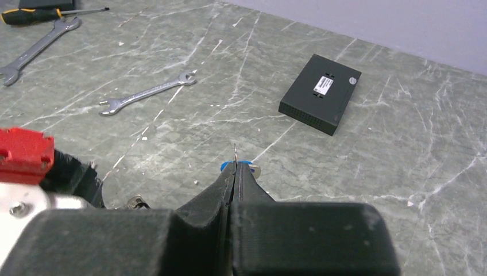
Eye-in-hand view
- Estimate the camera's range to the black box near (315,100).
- Approx. 42.0 cm.
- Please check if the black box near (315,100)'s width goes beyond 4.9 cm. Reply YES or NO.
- YES.
